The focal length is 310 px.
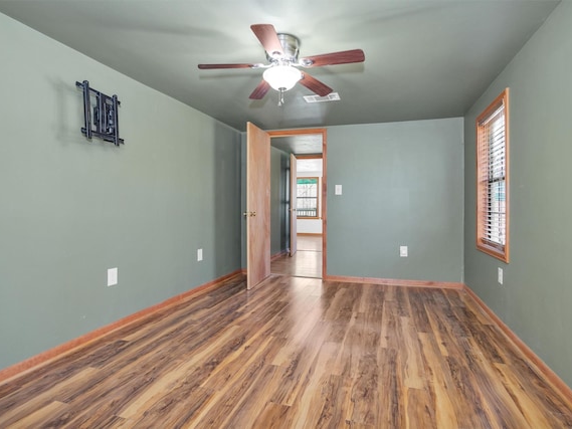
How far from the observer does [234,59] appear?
2.28 m

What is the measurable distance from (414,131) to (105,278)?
3.73 metres

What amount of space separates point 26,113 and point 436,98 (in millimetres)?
3341

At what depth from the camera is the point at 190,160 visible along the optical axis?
138 inches

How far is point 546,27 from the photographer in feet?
5.70

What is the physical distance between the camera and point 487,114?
9.13 ft

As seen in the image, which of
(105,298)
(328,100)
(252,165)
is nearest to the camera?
(105,298)

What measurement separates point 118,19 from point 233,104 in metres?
1.56

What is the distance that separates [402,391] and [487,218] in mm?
2166

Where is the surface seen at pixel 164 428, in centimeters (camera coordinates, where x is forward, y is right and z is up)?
(142, -55, -97)

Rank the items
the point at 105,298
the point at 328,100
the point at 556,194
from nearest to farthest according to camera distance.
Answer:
the point at 556,194 → the point at 105,298 → the point at 328,100

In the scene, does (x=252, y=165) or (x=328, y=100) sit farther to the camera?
(x=252, y=165)

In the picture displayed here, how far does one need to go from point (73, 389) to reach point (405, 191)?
146 inches

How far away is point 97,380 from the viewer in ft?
5.96

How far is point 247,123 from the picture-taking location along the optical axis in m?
3.76

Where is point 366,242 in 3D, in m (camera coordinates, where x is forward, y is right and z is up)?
(4.06, 1.07, -0.37)

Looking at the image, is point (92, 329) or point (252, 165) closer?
point (92, 329)

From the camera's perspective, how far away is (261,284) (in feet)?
13.1

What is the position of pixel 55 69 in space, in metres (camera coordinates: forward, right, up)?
(2.10, -1.52, 0.96)

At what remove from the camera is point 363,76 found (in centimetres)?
252

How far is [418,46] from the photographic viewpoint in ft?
6.70

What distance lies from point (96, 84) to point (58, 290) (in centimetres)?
151

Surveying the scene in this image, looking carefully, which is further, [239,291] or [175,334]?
[239,291]
